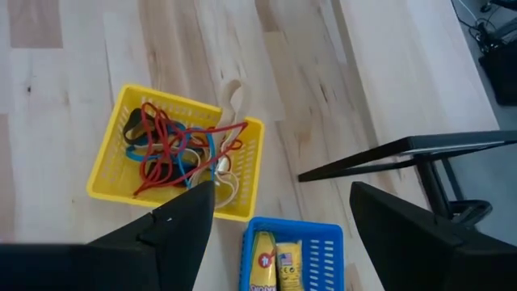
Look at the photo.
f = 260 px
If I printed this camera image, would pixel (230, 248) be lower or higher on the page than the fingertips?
Lower.
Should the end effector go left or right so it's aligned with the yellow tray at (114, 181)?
Left.
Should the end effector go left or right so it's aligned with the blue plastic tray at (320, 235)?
Right.
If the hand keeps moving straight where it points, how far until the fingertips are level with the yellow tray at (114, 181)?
14.0cm.
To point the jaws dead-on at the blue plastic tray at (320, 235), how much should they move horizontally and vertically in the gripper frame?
Right 6.1cm / down 15.0cm.
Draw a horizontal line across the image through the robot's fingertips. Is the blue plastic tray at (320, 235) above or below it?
Below.
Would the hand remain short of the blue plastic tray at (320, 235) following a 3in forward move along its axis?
Yep.
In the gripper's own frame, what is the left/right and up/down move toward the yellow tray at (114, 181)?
Left 15.8cm / down 7.1cm.
